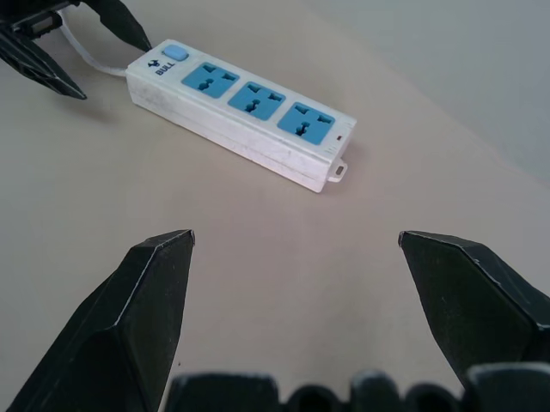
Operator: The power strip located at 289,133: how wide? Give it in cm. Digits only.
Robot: 6.1
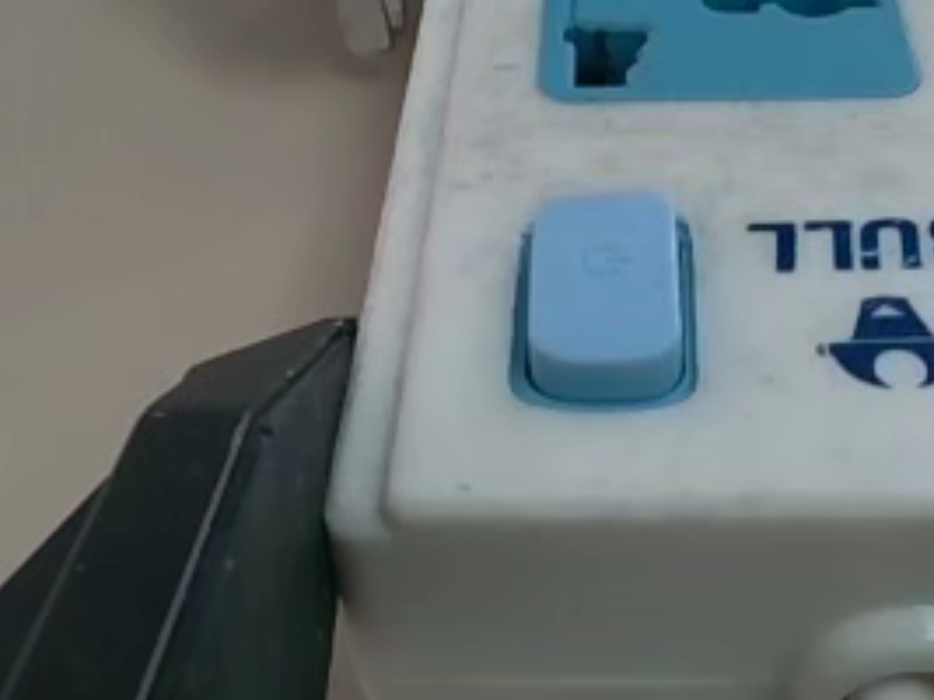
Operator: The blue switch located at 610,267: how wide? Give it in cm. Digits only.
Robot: 1.2
